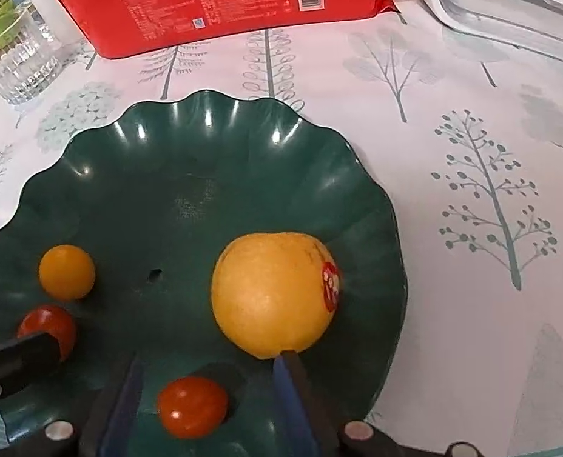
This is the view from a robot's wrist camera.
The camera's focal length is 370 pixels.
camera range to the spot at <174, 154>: 0.224 m
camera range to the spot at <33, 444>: 0.056 m
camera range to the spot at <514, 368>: 0.155 m
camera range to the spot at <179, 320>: 0.176 m
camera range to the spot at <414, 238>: 0.195 m
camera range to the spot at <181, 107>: 0.227 m
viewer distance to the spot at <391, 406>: 0.155 m
